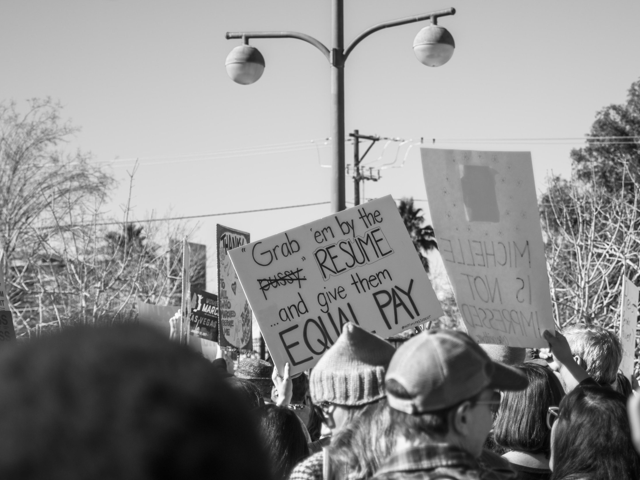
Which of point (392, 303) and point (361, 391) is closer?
point (361, 391)

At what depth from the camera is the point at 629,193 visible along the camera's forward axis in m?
23.2

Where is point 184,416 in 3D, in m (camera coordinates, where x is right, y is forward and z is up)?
(-0.15, 0.82, -0.19)

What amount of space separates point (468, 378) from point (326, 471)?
3.14 ft

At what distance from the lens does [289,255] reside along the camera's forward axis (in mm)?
4994

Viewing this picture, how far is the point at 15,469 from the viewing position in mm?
786

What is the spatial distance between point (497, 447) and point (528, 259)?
1150 millimetres

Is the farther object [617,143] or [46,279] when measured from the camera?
[617,143]

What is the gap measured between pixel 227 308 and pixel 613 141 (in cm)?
3055

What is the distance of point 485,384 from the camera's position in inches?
87.5

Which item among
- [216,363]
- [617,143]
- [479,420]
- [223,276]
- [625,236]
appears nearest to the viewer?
[479,420]

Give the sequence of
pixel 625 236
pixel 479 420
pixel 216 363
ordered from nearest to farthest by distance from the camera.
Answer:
pixel 479 420, pixel 216 363, pixel 625 236

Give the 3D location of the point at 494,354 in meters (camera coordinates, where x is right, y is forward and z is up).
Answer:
(1.29, 5.51, -0.84)

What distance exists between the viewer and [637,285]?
2160 centimetres

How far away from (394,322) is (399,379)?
2710mm

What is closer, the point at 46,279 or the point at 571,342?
the point at 571,342

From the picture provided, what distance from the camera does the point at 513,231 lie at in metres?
4.67

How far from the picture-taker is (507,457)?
13.0ft

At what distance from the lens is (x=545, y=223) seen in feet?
78.8

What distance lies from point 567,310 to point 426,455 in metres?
20.8

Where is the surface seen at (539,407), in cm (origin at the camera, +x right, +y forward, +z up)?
(116, 393, -89)

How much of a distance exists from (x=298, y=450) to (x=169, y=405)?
125 inches

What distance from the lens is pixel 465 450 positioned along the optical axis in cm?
215
